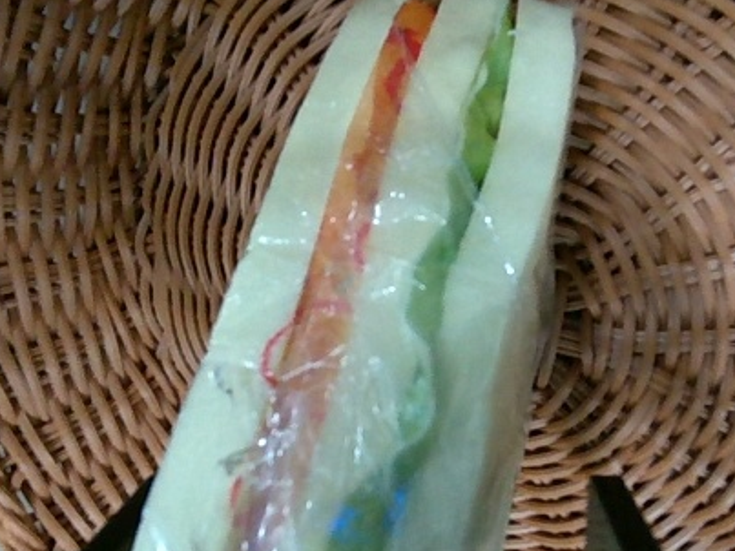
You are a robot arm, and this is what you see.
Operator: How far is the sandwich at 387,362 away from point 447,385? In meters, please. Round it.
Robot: 0.01 m
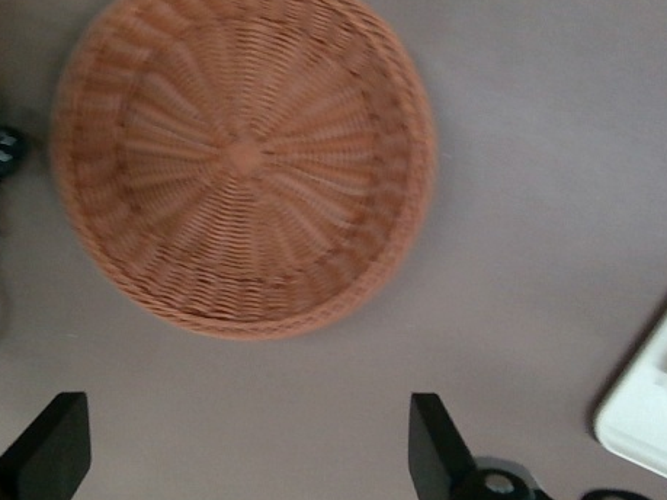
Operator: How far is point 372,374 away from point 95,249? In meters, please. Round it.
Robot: 0.27 m
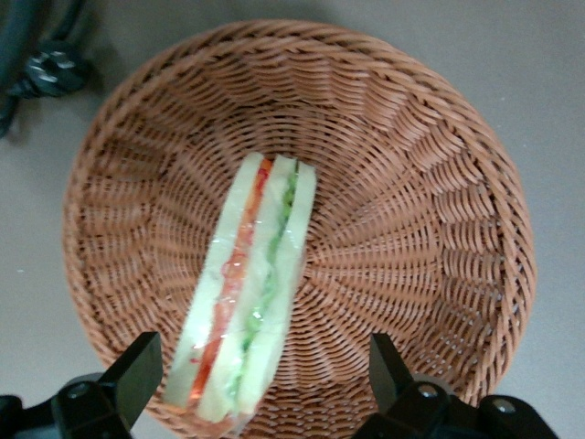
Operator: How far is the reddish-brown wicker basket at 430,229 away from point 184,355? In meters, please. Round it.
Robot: 0.17 m
